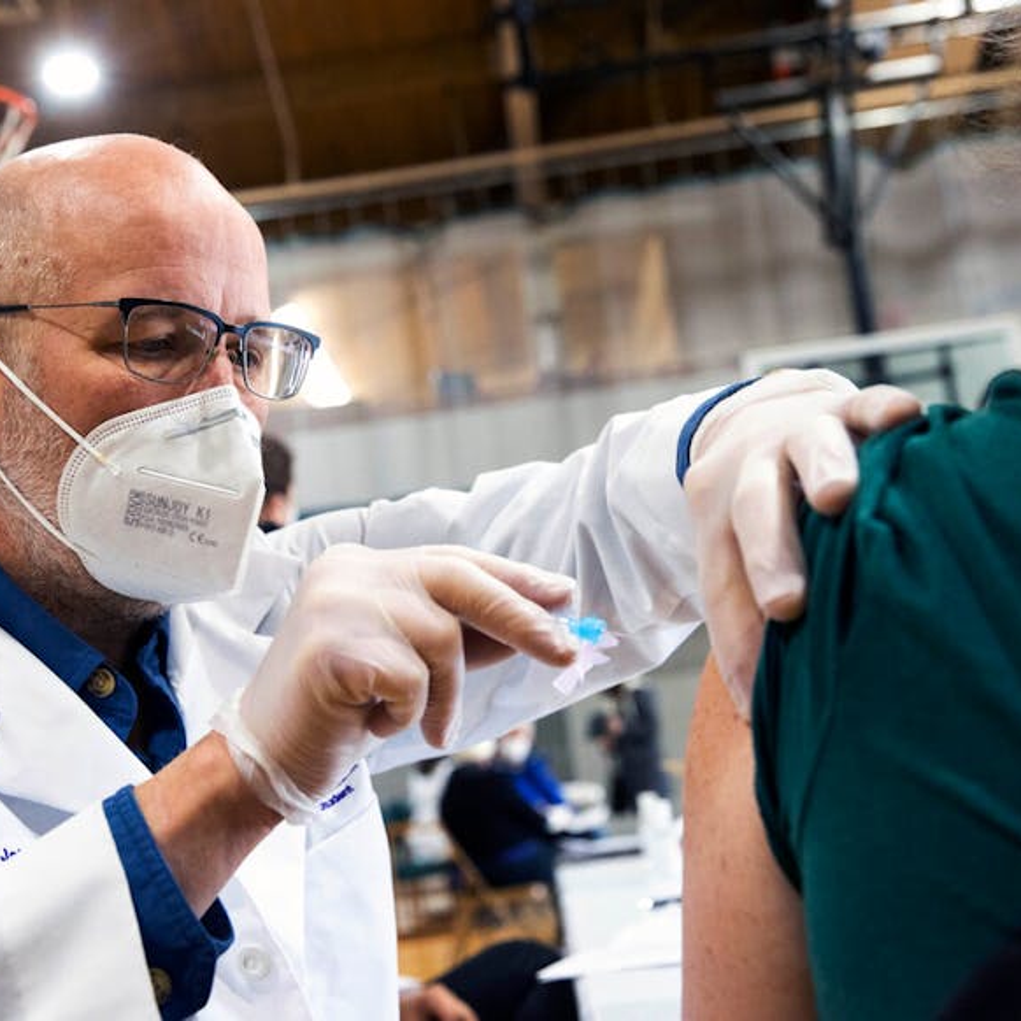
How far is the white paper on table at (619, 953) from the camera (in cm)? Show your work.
Edge pixels: (541, 972), (682, 953)
Actual size: about 18.0 cm
Apparent size = sqrt((682 - 541)^2 + (972 - 953)^2) = 142 px
Focal length: about 1290 px
Depth = focal length * actual size / apparent size = 1290 * 18.0 / 142 = 163.5 cm
